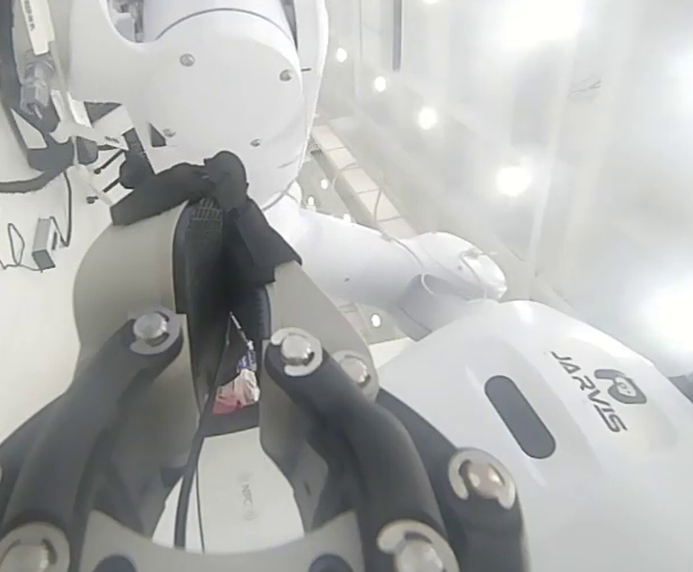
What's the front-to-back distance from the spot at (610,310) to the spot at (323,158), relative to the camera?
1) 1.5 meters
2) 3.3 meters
1)
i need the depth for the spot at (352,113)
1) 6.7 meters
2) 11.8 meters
1)
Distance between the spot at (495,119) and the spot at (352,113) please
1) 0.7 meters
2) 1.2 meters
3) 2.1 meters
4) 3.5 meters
3)
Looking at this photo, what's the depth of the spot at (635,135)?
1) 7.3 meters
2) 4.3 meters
2)
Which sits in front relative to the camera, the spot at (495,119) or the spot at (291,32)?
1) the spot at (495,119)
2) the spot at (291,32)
2)
